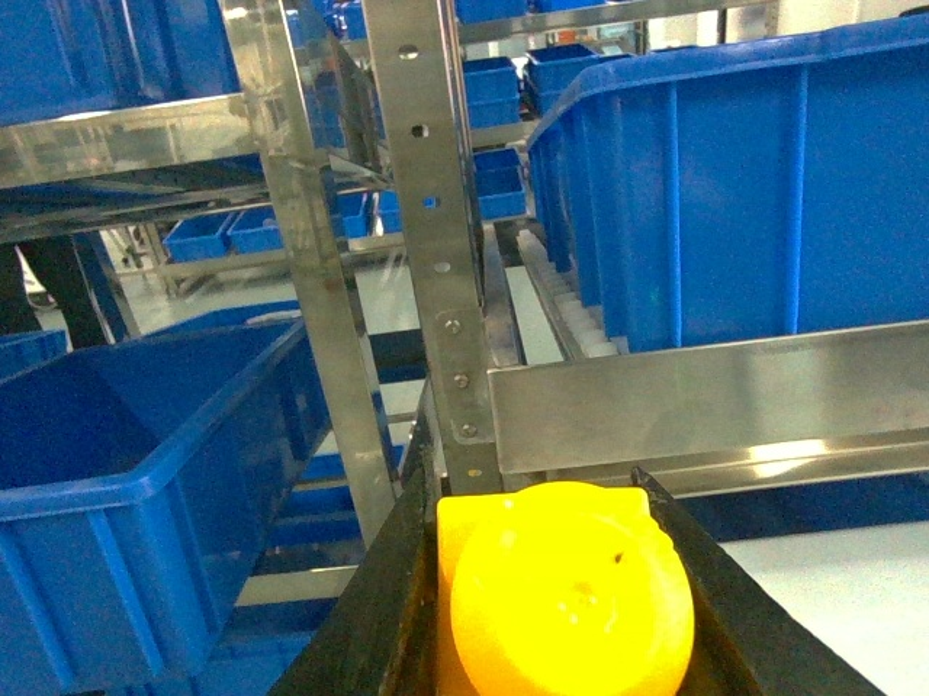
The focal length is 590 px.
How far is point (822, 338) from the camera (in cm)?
34.4
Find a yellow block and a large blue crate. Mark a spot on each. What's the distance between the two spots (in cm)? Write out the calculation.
Yellow block: pixel (566, 601), depth: about 6.5 cm
Large blue crate: pixel (733, 189), depth: about 32.2 cm
Difference in the image plane: about 18.2 cm
Depth difference = 32.2 - 6.5 = 25.7 cm
Distance = sqrt(difference in the image plane^2 + depth difference^2) = sqrt(18.2^2 + 25.7^2) = 31.5 cm
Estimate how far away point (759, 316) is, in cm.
34.7
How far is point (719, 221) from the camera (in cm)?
32.8
